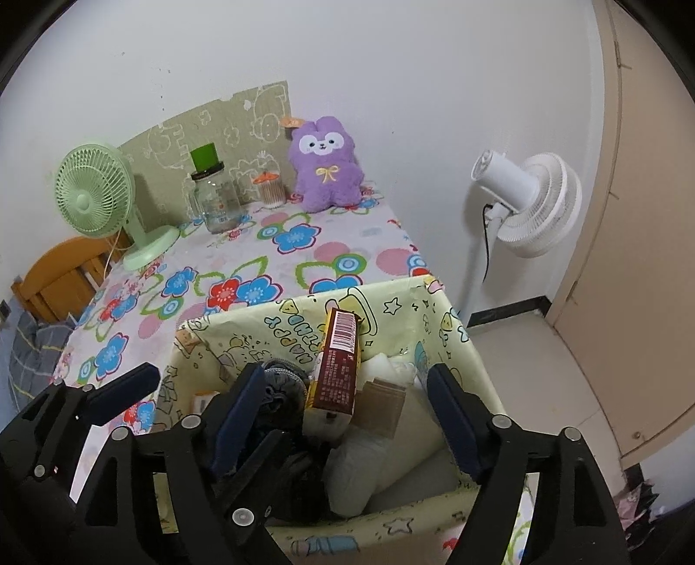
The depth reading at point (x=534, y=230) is 466 millimeters.
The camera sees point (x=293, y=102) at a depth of 473 millimeters.
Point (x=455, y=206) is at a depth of 702 millimeters.
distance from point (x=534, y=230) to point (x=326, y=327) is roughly 547 millimeters
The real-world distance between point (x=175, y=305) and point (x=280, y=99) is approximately 481 millimeters.
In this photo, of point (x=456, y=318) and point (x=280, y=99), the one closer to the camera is point (x=456, y=318).
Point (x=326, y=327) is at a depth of 165 millimeters.
